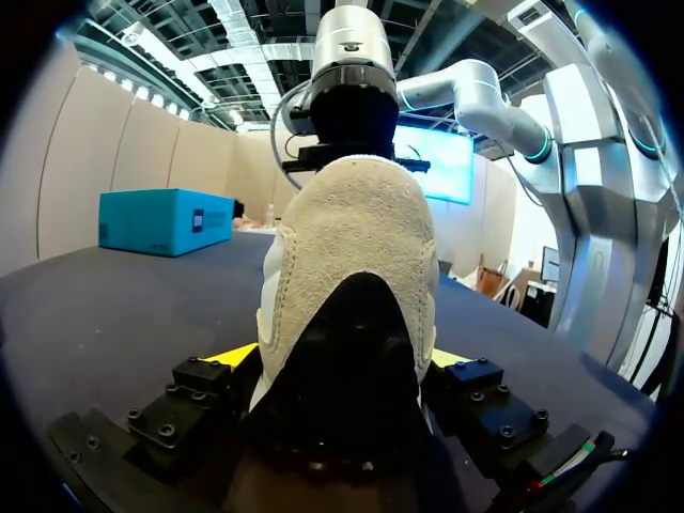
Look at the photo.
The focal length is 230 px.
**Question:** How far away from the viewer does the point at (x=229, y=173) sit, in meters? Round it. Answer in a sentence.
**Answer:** The camera sees the point at (x=229, y=173) at a depth of 2.45 meters.

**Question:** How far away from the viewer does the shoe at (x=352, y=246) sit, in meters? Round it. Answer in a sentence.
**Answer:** The camera sees the shoe at (x=352, y=246) at a depth of 0.08 meters.

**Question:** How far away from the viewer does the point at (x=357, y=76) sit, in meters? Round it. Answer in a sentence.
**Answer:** The camera sees the point at (x=357, y=76) at a depth of 0.11 meters.

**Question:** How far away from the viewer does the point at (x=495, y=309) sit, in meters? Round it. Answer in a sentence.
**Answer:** The camera sees the point at (x=495, y=309) at a depth of 0.32 meters.

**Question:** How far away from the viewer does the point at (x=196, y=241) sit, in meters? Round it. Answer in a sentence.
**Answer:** The camera sees the point at (x=196, y=241) at a depth of 0.46 meters.

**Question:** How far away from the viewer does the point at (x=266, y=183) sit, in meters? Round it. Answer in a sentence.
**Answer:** The camera sees the point at (x=266, y=183) at a depth of 2.40 meters.

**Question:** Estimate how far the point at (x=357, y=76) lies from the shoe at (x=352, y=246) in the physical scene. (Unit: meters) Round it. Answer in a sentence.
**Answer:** The actual distance between the shoe at (x=352, y=246) and the point at (x=357, y=76) is close to 0.12 meters.

